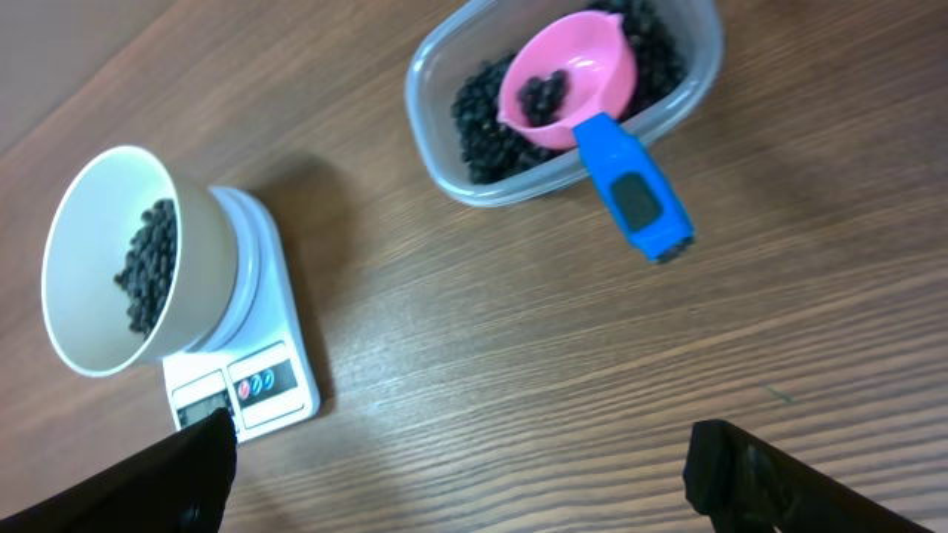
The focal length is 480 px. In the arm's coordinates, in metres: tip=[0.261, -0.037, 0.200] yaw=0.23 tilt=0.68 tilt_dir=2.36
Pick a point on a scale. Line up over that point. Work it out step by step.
Scale: pixel (242, 372)
Spot straight below the gripper: (609, 367)
Offset right in the image ≈ -0.285 m
Offset up in the image ≈ -0.014 m
Image right, in the arm's axes = (cos(yaw), sin(yaw)) = (cos(0.23), sin(0.23)) = (0.974, 0.228)
Image up, in the arm's axes = (-sin(yaw), cos(yaw)) = (-0.228, 0.974)
Move = offset right × image right + offset up × image up = -0.285 × (0.974, 0.228) + (-0.014) × (-0.228, 0.974) = (-0.274, -0.079) m
Goal = tip + move = (0.261, -0.037) + (-0.274, -0.079) = (-0.013, -0.116) m
Distance to move = √((-0.274)² + (-0.079)²) = 0.285 m
Lined up to begin with (within 0.02 m)? 0.285 ≥ 0.02, so no
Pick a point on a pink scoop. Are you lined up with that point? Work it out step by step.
Pink scoop: pixel (581, 45)
Spot straight below the gripper: (609, 367)
Offset right in the image ≈ -0.005 m
Offset up in the image ≈ 0.187 m
Image right, in the arm's axes = (cos(yaw), sin(yaw)) = (cos(0.23), sin(0.23)) = (0.974, 0.228)
Image up, in the arm's axes = (-sin(yaw), cos(yaw)) = (-0.228, 0.974)
Move = offset right × image right + offset up × image up = -0.005 × (0.974, 0.228) + 0.187 × (-0.228, 0.974) = (-0.048, 0.181) m
Goal = tip + move = (0.261, -0.037) + (-0.048, 0.181) = (0.213, 0.144) m
Distance to move = √((-0.048)² + 0.181²) = 0.187 m
Lined up (within 0.02 m)? 0.187 ≥ 0.02, so no
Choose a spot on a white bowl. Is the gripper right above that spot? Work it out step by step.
White bowl: pixel (123, 182)
Spot straight below the gripper: (609, 367)
Offset right in the image ≈ -0.367 m
Offset up in the image ≈ 0.136 m
Image right, in the arm's axes = (cos(yaw), sin(yaw)) = (cos(0.23), sin(0.23)) = (0.974, 0.228)
Image up, in the arm's axes = (-sin(yaw), cos(yaw)) = (-0.228, 0.974)
Move = offset right × image right + offset up × image up = -0.367 × (0.974, 0.228) + 0.136 × (-0.228, 0.974) = (-0.388, 0.049) m
Goal = tip + move = (0.261, -0.037) + (-0.388, 0.049) = (-0.127, 0.012) m
Distance to move = √((-0.388)² + 0.049²) = 0.391 m
Lined up (within 0.02 m)? 0.391 ≥ 0.02, so no
